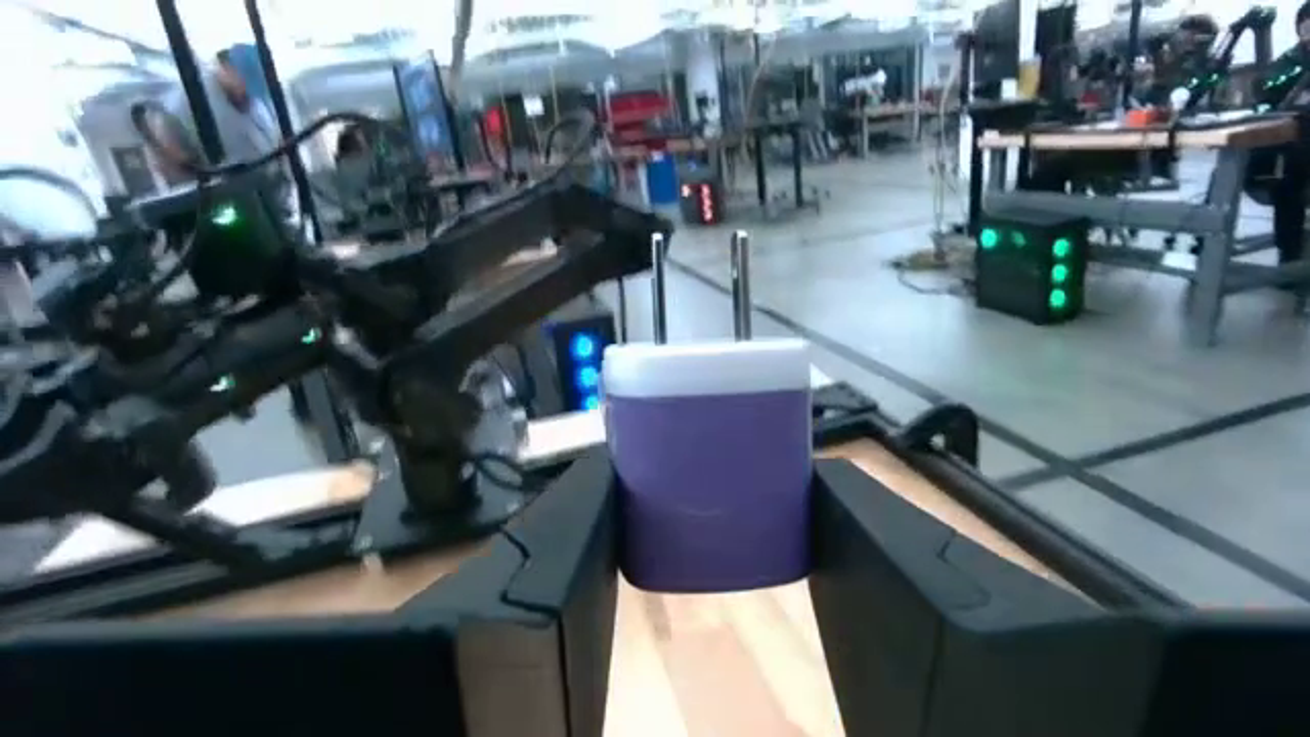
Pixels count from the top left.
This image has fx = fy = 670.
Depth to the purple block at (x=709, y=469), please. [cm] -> 9.0
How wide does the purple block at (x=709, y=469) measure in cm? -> 2.7
